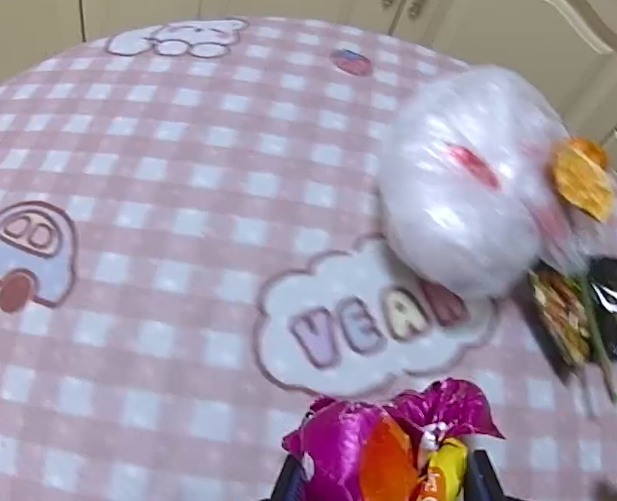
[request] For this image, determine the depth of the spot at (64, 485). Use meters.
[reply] 0.117 meters, roughly.
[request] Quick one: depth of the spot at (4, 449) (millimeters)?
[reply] 119 millimeters, roughly.
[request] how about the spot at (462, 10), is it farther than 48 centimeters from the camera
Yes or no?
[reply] yes
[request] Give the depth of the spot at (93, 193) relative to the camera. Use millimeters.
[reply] 178 millimeters.
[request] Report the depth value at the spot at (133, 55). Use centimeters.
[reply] Close to 23.1 centimeters.
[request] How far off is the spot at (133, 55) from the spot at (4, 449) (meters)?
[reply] Close to 0.202 meters.
